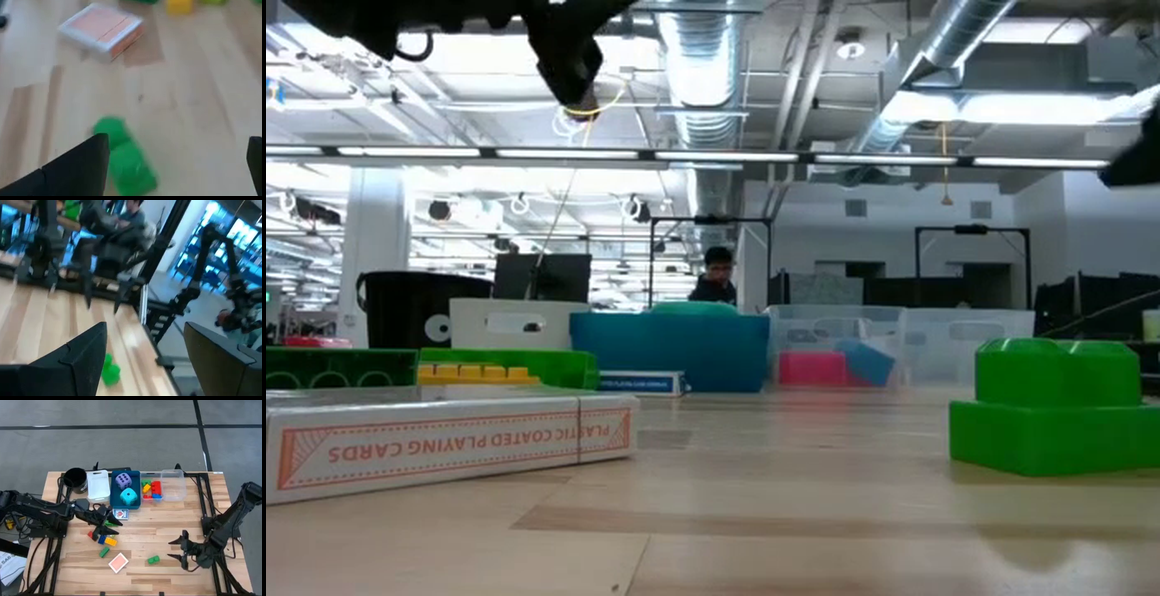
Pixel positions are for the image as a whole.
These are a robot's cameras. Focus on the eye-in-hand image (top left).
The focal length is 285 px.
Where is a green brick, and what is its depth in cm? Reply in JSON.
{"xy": [124, 168], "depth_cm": 20.0}
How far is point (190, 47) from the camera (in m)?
0.34
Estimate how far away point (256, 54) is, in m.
0.32
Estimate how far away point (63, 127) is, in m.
0.28
